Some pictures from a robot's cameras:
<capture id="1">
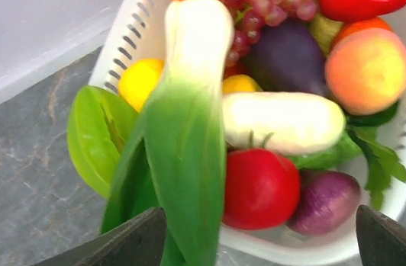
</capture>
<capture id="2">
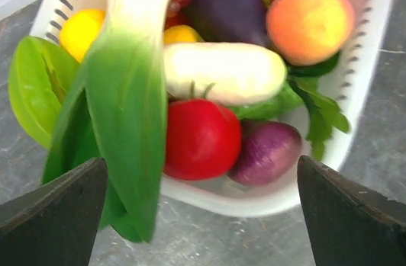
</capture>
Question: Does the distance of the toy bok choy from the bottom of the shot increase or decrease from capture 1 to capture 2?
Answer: increase

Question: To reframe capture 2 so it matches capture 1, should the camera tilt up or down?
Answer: up

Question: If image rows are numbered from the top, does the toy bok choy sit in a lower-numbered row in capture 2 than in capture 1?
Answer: yes

